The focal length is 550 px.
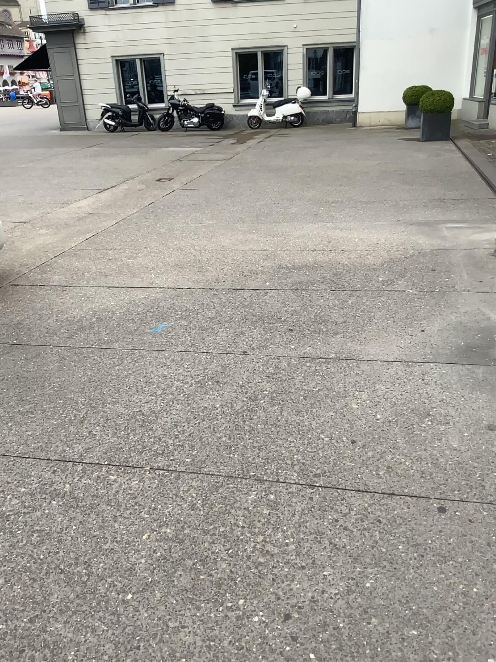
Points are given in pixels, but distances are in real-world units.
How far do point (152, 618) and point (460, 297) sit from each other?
121 inches

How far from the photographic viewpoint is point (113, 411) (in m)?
2.87

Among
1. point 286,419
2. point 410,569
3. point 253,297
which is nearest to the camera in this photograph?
point 410,569

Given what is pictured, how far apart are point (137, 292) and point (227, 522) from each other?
2.75 meters

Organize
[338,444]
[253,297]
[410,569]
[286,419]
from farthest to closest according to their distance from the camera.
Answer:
[253,297] > [286,419] > [338,444] > [410,569]

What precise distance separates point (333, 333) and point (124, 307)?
1659mm

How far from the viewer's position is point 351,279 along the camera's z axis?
4434mm

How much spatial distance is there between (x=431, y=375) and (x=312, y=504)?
1.19m

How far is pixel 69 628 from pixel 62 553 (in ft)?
1.07

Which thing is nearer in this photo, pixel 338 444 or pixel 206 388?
pixel 338 444

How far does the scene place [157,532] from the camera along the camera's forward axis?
2.07m

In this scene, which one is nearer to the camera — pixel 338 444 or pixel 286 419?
pixel 338 444

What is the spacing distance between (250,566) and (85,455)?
3.34 feet

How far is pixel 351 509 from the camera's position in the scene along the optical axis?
2.11m

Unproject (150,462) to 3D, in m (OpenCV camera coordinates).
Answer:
(-0.43, 0.62, 2.45)

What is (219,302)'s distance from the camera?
419cm

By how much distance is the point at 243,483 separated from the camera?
2289 millimetres

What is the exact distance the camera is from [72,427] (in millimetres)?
2764

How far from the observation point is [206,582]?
1.85 metres

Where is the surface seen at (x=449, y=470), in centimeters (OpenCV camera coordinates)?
(83, 60, 226)

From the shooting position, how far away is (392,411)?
269 centimetres

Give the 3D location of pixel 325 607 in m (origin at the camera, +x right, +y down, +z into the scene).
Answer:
(0.25, 0.90, 1.74)

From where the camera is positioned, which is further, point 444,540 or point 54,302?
point 54,302
